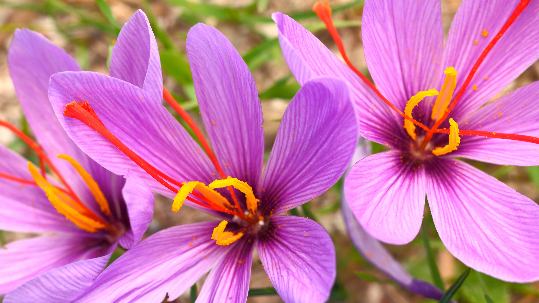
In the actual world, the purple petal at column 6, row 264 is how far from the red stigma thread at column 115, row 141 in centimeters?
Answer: 2.9 centimetres
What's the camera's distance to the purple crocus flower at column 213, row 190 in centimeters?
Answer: 10.6 centimetres
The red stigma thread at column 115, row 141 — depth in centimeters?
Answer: 10.2 centimetres
